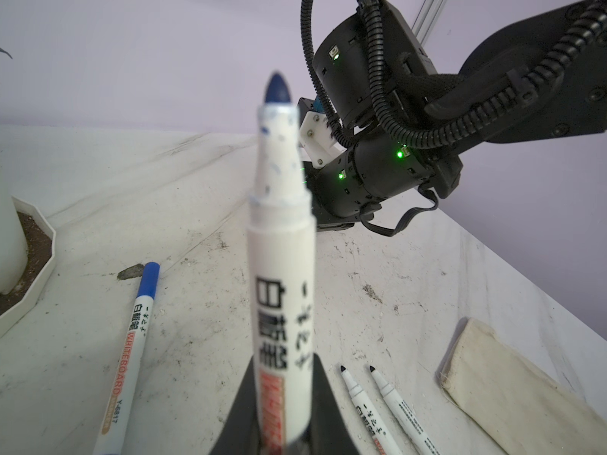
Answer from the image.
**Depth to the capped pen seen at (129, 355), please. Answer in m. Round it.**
0.17 metres

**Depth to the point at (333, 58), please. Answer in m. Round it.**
0.19 metres

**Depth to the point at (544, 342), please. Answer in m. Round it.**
0.37 metres

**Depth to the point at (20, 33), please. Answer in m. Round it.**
0.27 metres

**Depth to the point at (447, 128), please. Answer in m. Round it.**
0.15 metres

